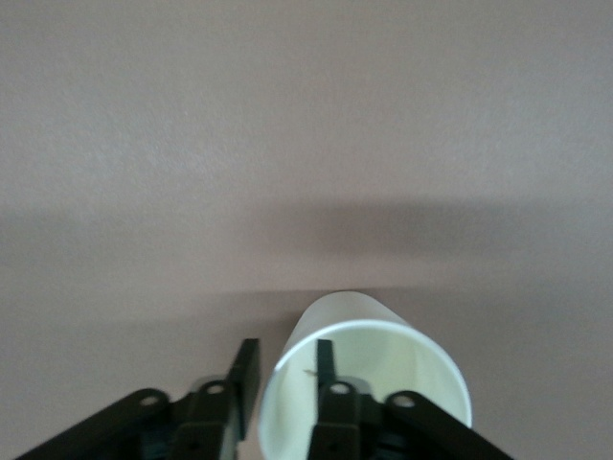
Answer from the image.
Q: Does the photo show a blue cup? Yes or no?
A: no
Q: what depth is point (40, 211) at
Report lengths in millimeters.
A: 201 mm
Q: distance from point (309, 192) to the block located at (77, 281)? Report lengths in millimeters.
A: I'd need a view that shows the block, and this one doesn't.
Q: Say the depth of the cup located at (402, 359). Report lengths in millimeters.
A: 206 mm
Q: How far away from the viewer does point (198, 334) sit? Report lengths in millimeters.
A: 212 mm
